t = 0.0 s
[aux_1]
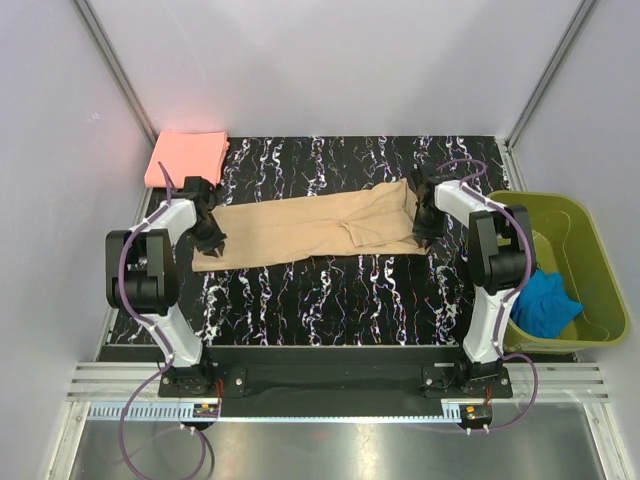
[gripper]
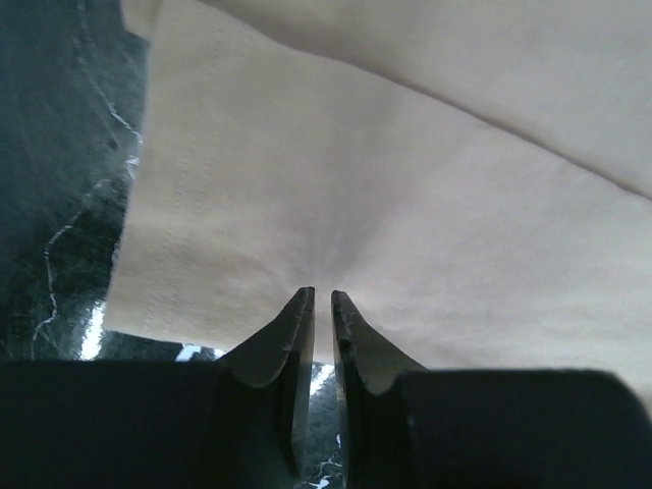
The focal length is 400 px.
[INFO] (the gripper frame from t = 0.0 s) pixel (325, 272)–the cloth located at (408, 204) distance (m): 0.044
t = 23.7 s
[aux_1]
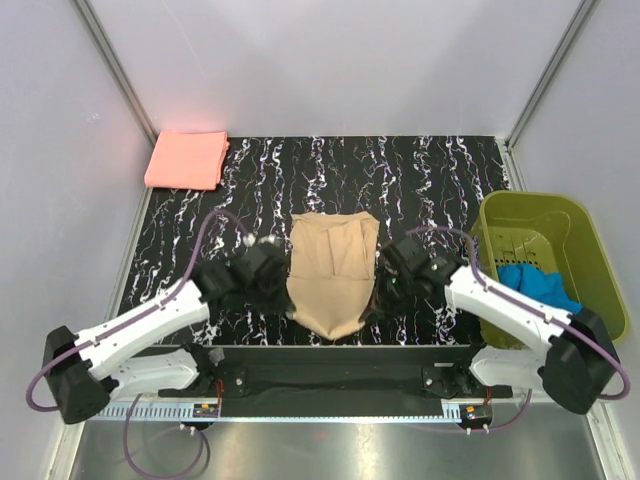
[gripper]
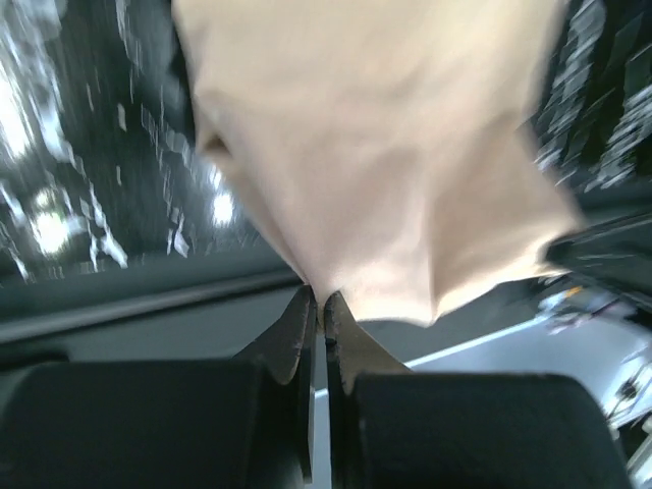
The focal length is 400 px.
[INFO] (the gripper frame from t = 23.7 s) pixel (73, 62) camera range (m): 0.173
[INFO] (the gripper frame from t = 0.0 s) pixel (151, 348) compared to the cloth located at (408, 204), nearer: cloth located at (408, 204)
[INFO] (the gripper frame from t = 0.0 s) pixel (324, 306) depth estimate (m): 0.176
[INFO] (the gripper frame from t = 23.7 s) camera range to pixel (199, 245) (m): 0.241
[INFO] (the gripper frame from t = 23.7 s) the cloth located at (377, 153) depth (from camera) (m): 0.251
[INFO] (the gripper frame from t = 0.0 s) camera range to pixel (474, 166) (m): 0.141
